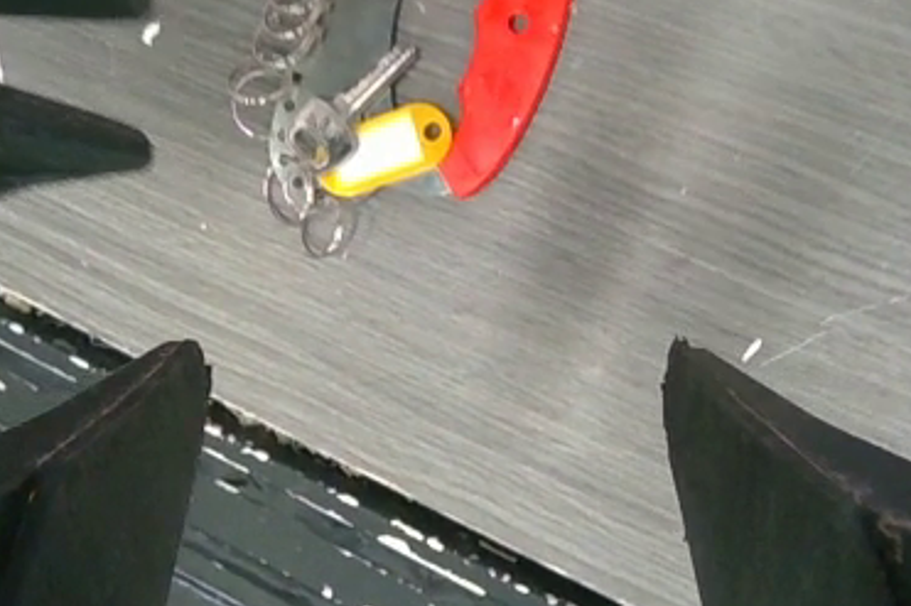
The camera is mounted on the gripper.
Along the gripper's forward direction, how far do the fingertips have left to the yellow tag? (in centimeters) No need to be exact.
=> Something like 15 centimeters.
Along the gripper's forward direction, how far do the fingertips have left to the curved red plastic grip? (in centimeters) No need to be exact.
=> Something like 17 centimeters.
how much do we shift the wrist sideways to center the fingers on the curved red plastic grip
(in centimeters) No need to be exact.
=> 3 centimeters to the right, roughly.
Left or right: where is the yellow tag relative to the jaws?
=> It's left for the yellow tag.
